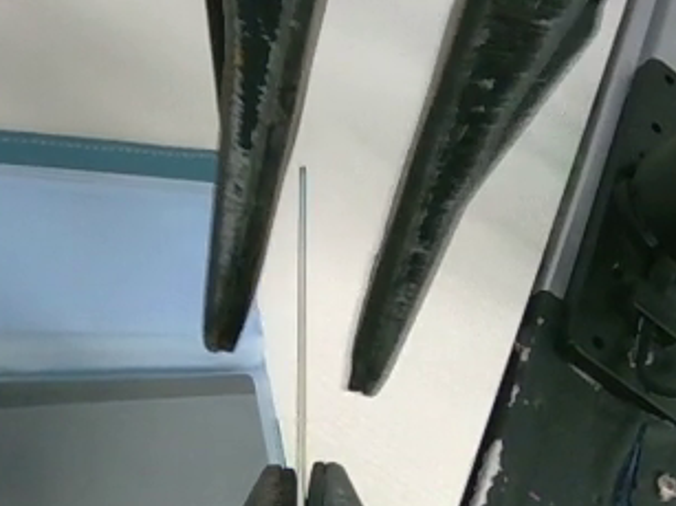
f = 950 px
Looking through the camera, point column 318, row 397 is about 0.326 m away.
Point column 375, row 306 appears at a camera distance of 0.124 m.
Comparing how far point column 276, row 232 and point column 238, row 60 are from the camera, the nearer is point column 238, row 60.
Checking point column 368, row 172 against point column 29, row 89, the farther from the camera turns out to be point column 368, row 172.
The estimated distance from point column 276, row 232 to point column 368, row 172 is 0.055 m.
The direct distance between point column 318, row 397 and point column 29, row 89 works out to 0.143 m.
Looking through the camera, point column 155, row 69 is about 0.358 m away.
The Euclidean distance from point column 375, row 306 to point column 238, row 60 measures 0.035 m.
